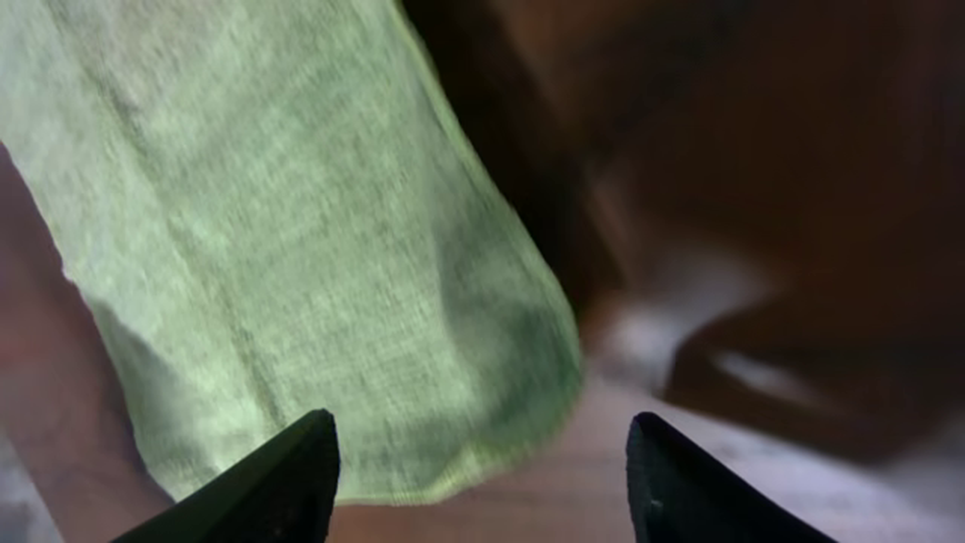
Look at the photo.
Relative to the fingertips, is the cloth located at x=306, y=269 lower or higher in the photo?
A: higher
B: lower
A

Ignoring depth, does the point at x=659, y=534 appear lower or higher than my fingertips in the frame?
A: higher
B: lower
B

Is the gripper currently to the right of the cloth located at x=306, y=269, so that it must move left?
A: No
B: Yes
B

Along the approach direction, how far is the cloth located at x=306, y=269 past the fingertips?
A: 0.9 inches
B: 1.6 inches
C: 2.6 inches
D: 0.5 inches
C

